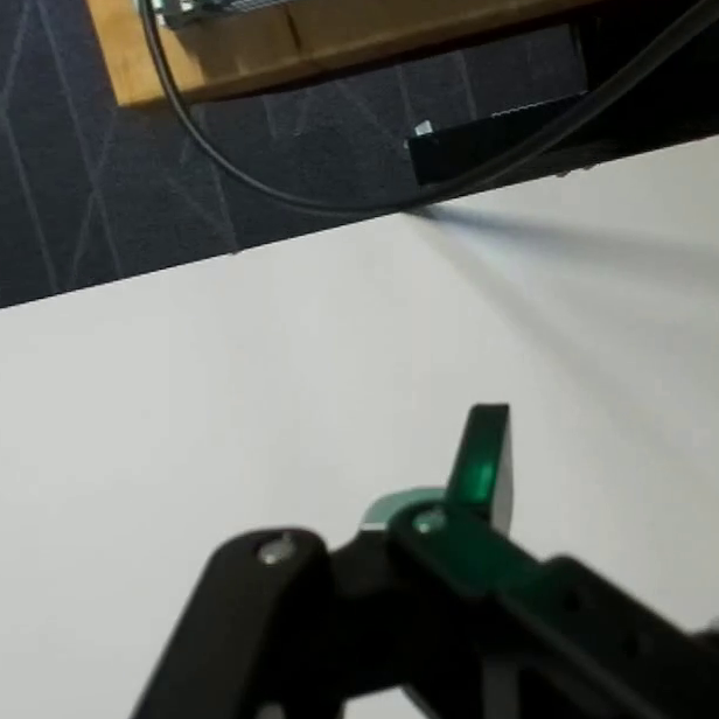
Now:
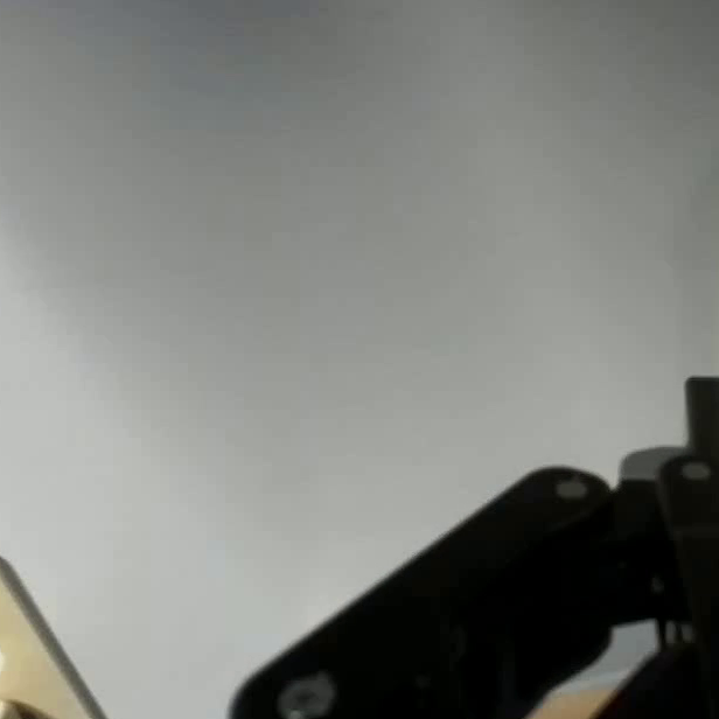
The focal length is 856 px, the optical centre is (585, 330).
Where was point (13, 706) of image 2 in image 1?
out of view
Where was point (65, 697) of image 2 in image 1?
out of view
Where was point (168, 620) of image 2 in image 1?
out of view
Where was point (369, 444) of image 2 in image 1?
out of view
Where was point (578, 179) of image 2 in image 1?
out of view
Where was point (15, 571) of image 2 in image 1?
out of view
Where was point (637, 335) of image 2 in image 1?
out of view
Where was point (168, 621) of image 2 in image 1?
out of view
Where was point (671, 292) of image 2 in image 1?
out of view
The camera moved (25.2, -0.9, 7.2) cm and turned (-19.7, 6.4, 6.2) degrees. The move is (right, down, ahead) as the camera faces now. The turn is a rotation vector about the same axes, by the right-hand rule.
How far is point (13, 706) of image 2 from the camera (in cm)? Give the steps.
Same point in image 1: out of view, so can't triangulate
Estimated depth ≈ 35.5 cm
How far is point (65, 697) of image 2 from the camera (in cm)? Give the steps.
Same point in image 1: out of view, so can't triangulate
Estimated depth ≈ 35.5 cm
